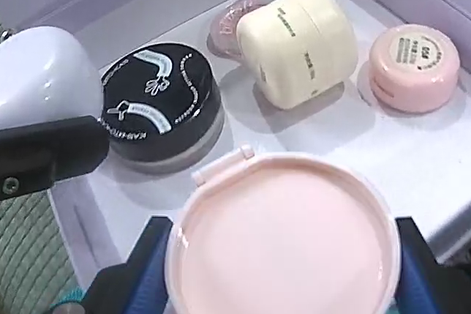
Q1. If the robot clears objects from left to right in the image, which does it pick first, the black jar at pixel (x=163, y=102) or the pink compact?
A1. the black jar

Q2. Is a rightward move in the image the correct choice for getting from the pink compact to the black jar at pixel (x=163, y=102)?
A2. no

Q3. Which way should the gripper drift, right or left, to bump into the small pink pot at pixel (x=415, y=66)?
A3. right

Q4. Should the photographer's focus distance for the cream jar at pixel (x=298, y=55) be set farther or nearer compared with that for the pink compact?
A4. farther

